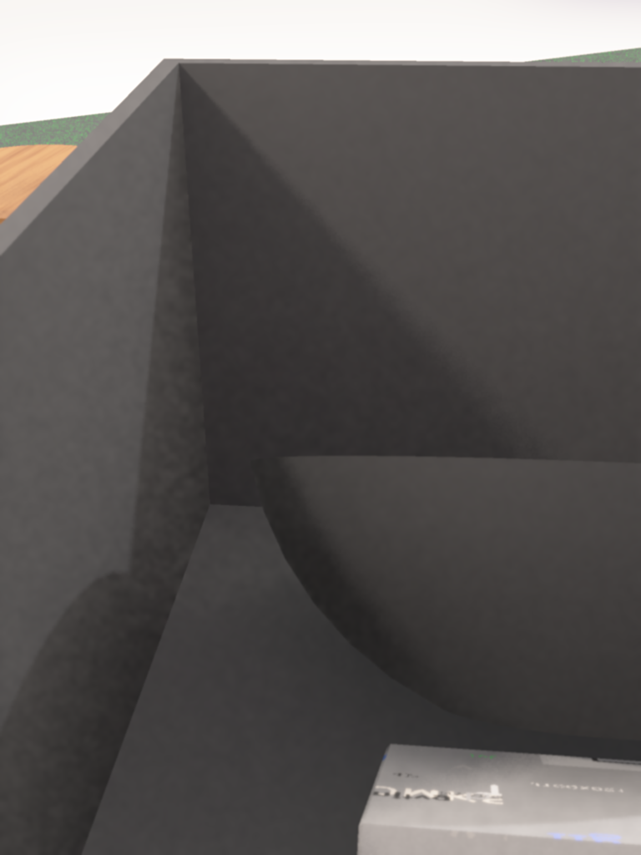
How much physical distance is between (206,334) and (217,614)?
0.326 ft

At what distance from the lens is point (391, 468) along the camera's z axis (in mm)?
281

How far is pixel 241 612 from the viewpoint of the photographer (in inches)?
17.03

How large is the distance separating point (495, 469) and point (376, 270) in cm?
18.3

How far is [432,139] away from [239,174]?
0.214 feet

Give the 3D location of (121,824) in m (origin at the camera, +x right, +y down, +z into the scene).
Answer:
(-0.054, 0.108, 0.350)

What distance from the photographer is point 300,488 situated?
308 millimetres

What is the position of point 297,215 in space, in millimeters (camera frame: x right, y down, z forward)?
(-8, -71, 432)

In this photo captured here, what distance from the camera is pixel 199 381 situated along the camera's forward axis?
46.5cm

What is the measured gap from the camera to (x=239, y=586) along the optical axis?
446mm

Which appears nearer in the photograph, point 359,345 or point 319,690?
point 319,690

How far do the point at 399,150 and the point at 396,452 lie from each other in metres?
0.113

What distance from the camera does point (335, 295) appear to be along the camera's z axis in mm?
445

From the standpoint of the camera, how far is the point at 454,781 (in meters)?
0.284

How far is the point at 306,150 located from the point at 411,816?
0.788ft

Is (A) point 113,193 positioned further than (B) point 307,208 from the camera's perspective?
No

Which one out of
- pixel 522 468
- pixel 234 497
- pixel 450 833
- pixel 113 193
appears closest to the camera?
pixel 450 833

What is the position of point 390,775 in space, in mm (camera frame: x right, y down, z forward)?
(16, 78, 288)

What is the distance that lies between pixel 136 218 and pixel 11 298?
103 millimetres

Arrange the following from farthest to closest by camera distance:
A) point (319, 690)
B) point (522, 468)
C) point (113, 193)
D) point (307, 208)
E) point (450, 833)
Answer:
point (307, 208), point (319, 690), point (113, 193), point (522, 468), point (450, 833)

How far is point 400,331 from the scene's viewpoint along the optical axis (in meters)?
0.448

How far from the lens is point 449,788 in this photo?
0.277 m

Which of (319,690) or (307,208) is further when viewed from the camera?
(307,208)
